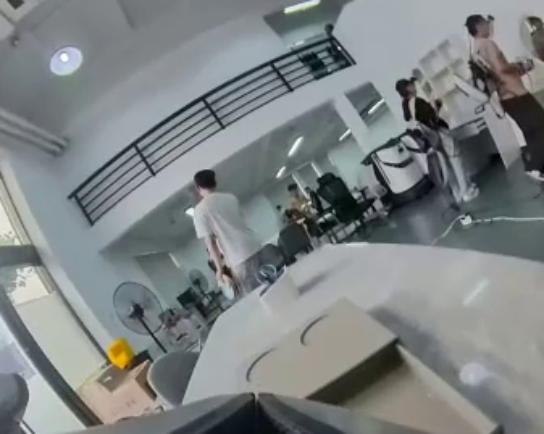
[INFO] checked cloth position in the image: no checked cloth in view
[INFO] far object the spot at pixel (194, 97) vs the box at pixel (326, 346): the spot at pixel (194, 97)
